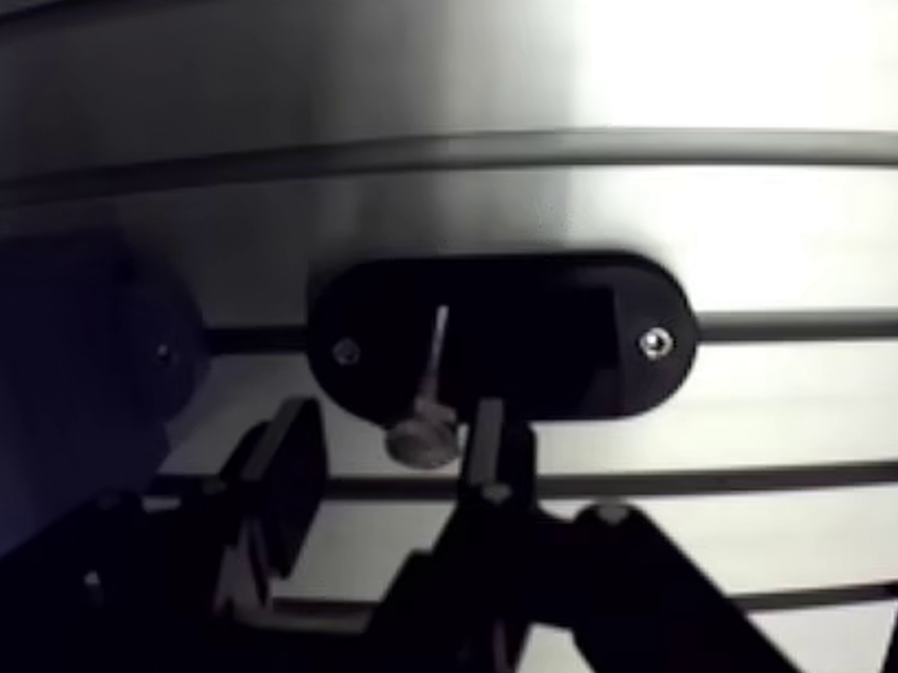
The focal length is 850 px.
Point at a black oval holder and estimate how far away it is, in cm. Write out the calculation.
Position in the image: (573, 324)
Edges: (308, 344), (698, 333)
Size in the image = sqrt((698 - 308)**2 + (344 - 333)**2) = 390 px
Actual size ~ 10.2 cm
Distance = focal length * actual size / size in the image = 850 * 10.2 / 390 = 22.2 cm
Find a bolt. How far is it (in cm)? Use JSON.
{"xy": [654, 344], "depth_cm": 21.6}
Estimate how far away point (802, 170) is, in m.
0.209
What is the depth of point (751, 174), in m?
0.210
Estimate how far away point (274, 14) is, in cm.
19.4
